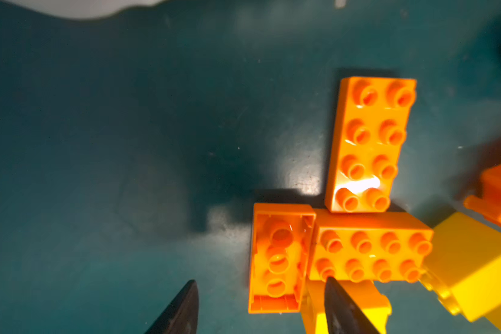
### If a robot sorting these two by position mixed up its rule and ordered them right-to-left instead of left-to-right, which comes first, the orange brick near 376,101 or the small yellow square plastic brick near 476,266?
the small yellow square plastic brick

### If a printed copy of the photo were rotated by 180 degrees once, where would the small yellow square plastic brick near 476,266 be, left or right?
left

